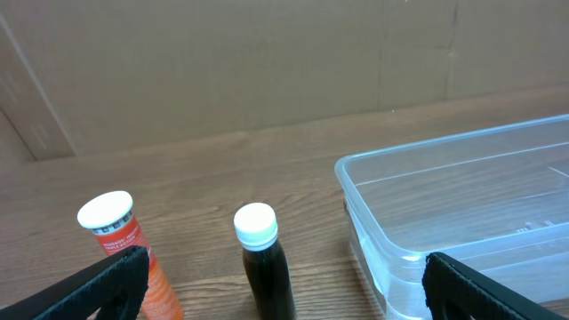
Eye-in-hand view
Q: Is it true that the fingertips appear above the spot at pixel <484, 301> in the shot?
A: Yes
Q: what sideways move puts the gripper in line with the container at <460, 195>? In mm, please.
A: Right 196 mm
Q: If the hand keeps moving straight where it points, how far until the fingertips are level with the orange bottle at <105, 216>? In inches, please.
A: 3.1 in
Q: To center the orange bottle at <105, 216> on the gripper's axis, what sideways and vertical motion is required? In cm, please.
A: Left 11.5 cm / down 4.0 cm
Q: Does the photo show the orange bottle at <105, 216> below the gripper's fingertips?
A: No
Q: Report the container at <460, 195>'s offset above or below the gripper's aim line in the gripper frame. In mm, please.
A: Down 103 mm
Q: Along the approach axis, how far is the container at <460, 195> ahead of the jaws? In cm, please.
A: 20.1 cm
